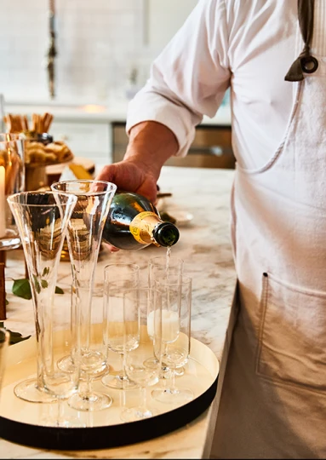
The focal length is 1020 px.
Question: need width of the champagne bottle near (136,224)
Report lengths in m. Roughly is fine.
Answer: 0.1 meters

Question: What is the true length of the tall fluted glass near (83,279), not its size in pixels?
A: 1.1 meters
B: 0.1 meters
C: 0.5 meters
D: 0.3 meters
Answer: D

